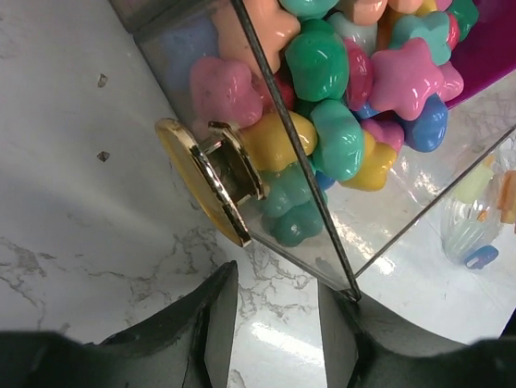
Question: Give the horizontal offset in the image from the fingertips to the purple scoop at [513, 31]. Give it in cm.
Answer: I'd say 9.6 cm right.

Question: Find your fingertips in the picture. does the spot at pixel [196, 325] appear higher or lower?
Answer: The spot at pixel [196, 325] is lower in the picture.

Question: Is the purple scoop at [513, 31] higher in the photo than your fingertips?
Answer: Yes.

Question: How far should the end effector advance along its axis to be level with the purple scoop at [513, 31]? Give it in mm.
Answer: Approx. 70 mm.

